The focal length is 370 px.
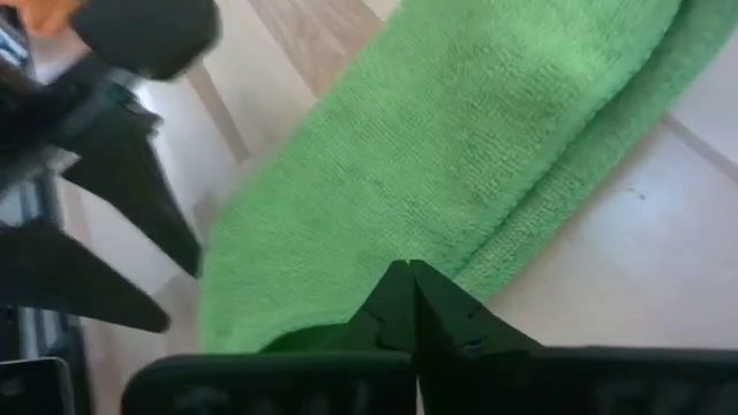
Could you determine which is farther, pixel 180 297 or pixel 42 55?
pixel 42 55

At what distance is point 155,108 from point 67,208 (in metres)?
0.091

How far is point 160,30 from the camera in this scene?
115mm

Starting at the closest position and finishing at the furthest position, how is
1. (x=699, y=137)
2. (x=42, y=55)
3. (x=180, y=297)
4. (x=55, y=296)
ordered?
(x=699, y=137)
(x=55, y=296)
(x=180, y=297)
(x=42, y=55)

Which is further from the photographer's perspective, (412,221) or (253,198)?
(253,198)

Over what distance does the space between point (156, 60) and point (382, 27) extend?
0.091 meters

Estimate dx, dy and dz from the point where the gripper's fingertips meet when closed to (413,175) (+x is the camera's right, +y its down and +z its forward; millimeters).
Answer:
(5, -31, 26)

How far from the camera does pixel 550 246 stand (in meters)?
0.123

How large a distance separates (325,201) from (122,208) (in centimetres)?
7.6

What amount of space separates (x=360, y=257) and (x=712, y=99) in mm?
123

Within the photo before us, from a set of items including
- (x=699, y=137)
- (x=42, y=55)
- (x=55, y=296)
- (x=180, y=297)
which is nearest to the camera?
(x=699, y=137)

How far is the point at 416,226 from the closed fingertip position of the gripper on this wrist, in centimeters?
2.5

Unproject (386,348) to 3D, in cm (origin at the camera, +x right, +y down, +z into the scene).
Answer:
(0.3, 2.2, 5.9)

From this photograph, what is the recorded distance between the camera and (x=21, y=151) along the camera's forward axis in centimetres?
12.8

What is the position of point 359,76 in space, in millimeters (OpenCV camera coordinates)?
(-5, -56, 158)

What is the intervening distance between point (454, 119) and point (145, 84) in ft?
0.704

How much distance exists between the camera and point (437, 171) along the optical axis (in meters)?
0.132

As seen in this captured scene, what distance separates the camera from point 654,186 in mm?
115

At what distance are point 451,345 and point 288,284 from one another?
3.89 inches

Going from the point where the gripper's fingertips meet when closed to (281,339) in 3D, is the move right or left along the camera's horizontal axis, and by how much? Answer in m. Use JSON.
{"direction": "left", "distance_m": 0.045}

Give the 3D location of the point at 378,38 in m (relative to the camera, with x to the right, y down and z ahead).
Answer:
(0.004, -0.073, 0.160)

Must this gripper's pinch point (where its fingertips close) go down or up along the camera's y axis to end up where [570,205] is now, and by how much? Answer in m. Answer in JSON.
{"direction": "up", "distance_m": 0.020}

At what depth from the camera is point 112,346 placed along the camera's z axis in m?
0.196

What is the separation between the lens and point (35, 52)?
1.060ft

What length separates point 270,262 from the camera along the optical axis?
0.512 feet

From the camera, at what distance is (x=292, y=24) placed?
20.0 cm

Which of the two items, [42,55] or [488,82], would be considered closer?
[488,82]
